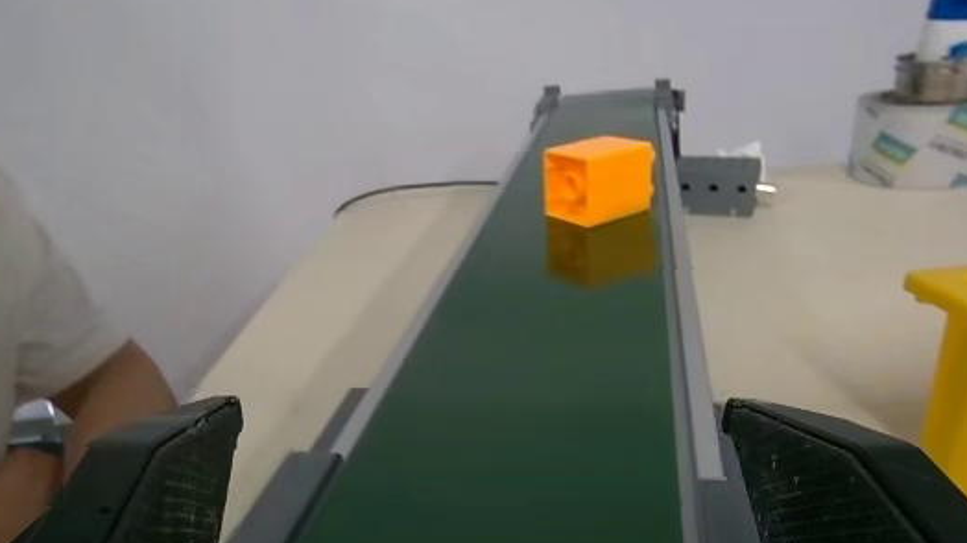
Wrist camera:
With the gripper opened to 3 cm, will the block at (598, 181) fit between the fingers?
no
What is the depth value of the block at (598, 181)?
31.3 cm
